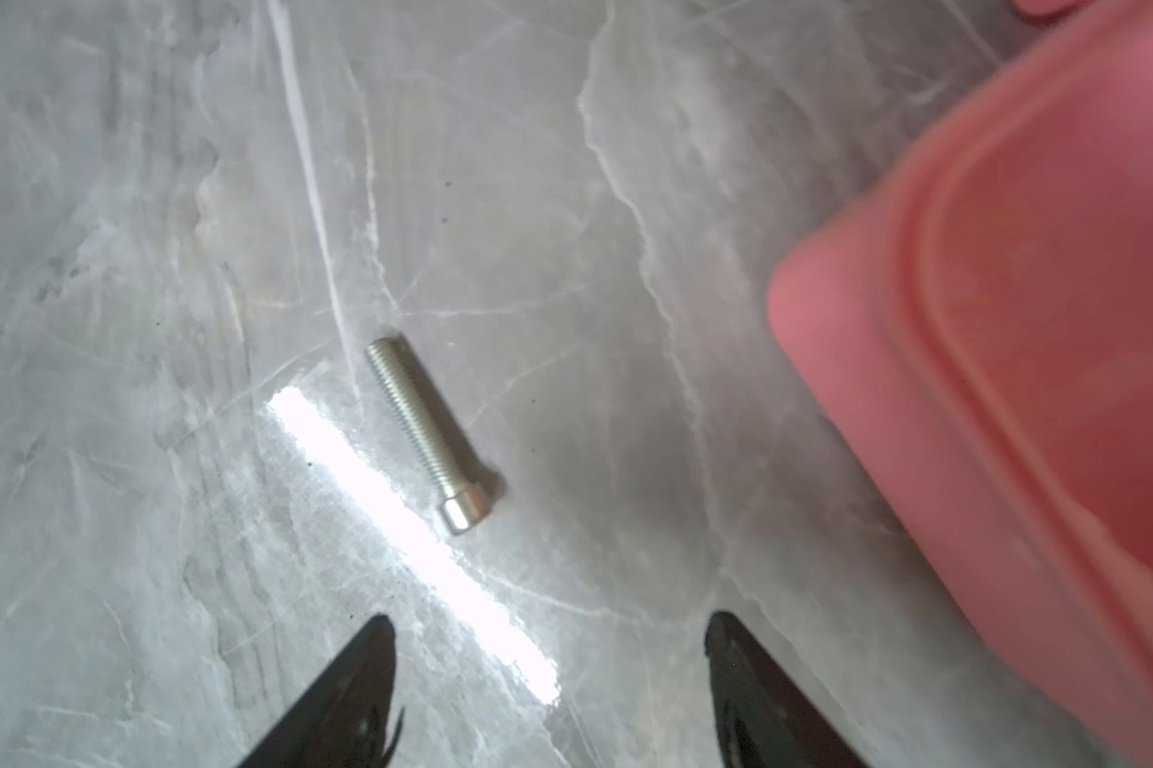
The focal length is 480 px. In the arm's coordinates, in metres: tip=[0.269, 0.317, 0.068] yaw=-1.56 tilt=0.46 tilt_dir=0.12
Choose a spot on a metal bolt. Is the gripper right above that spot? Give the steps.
Metal bolt: pixel (466, 501)
Going straight down, the gripper lands at: (552, 541)
Gap right in the image ≈ -0.028 m
Gap up in the image ≈ 0.012 m
Image right, in the arm's axes = (cos(yaw), sin(yaw)) = (cos(-1.56), sin(-1.56)) = (0.011, -1.000)
Image up, in the arm's axes = (-sin(yaw), cos(yaw)) = (1.000, 0.011)
Move = gap right · image right + gap up · image up = -0.028 · (0.011, -1.000) + 0.012 · (1.000, 0.011) = (0.012, 0.028) m
New position = tip + move = (0.269, 0.317) + (0.012, 0.028) = (0.281, 0.345) m
Distance to move = √(0.012² + 0.028²) = 0.030 m
Lined up (within 0.02 m)? 0.030 ≥ 0.02, so no
